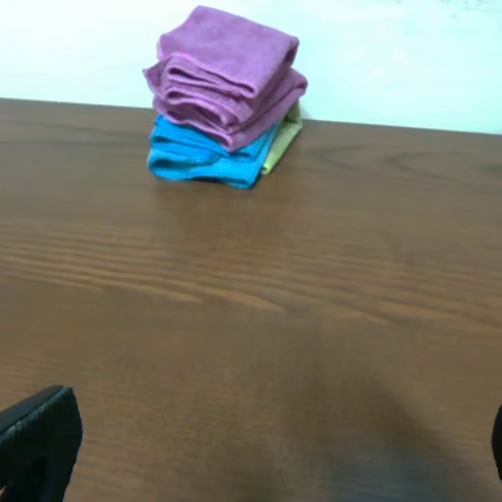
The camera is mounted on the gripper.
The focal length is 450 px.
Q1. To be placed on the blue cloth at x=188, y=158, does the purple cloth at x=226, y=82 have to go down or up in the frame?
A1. Down

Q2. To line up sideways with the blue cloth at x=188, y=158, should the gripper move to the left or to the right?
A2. Left

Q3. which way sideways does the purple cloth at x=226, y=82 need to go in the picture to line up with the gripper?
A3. Right

